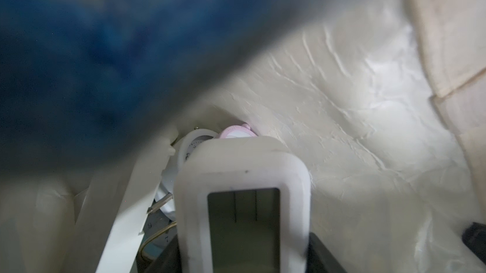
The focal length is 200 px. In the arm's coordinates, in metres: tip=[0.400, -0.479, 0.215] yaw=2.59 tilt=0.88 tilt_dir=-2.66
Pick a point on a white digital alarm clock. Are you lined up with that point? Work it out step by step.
White digital alarm clock: pixel (242, 173)
Going straight down, the gripper lands at: (247, 243)
Offset right in the image: about -0.017 m
Offset up in the image: about 0.029 m
Image right, in the arm's axes = (cos(yaw), sin(yaw)) = (cos(2.59), sin(2.59)) = (-0.852, 0.524)
Image up, in the arm's axes = (-sin(yaw), cos(yaw)) = (-0.524, -0.852)
Move = offset right * image right + offset up * image up = -0.017 * (-0.852, 0.524) + 0.029 * (-0.524, -0.852) = (-0.001, -0.034) m
Goal = tip + move = (0.400, -0.479) + (-0.001, -0.034) = (0.399, -0.513) m
Length of the move = sqrt((-0.001)^2 + (-0.034)^2) = 0.034 m
Lined up (within 0.02 m)? 0.034 >= 0.02, so no
